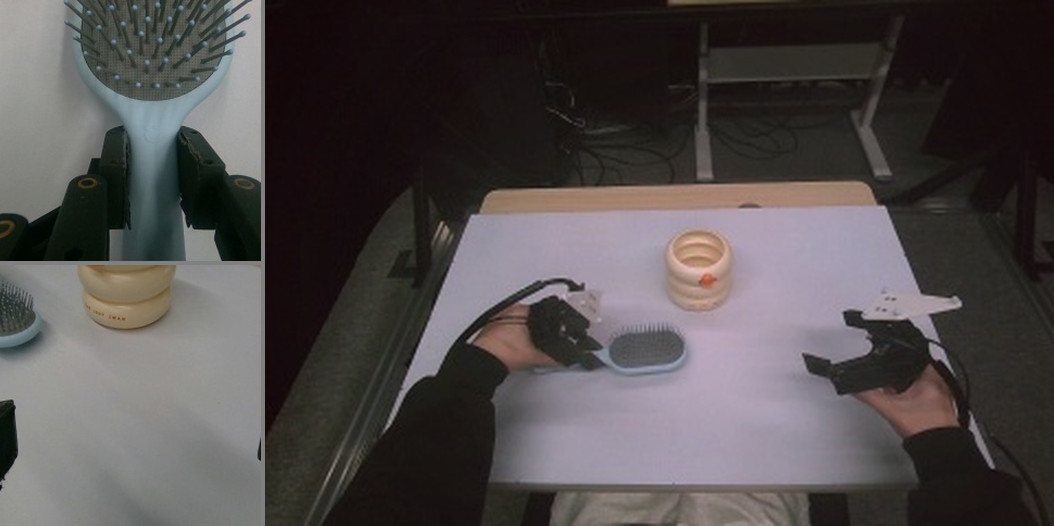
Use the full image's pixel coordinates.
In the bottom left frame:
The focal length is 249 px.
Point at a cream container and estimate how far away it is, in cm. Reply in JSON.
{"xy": [128, 289], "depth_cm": 23.3}
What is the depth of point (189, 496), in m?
0.165
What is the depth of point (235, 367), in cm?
23.4
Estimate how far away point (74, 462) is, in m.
0.185
